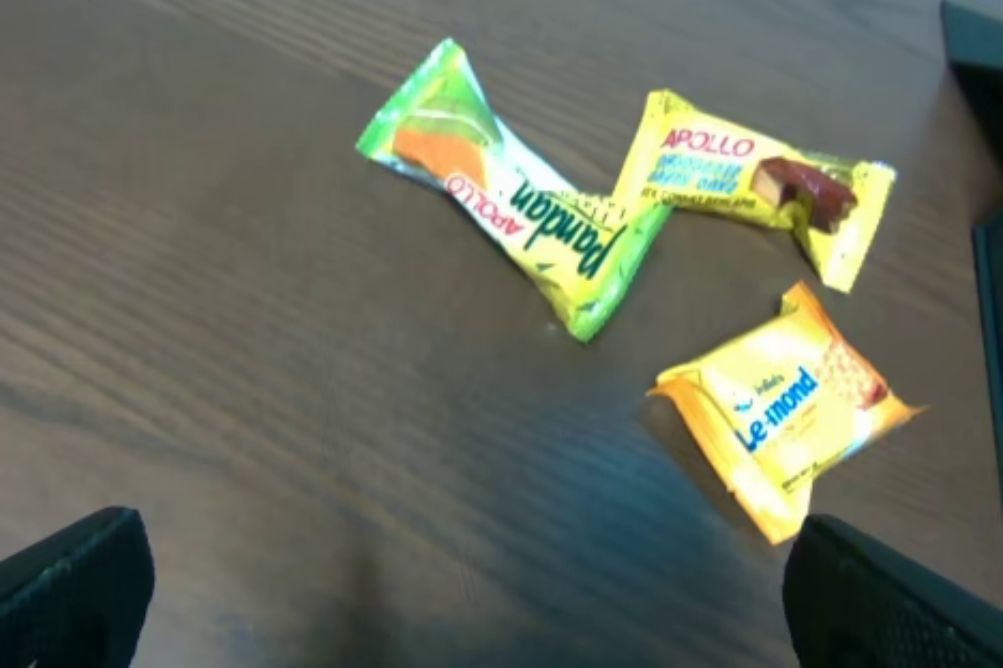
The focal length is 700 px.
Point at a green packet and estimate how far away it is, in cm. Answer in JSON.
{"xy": [575, 236], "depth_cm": 24.0}
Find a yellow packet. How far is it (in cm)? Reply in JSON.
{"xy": [785, 401], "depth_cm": 21.8}
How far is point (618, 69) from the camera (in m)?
0.357
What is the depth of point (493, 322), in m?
0.250
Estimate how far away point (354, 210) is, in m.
0.271
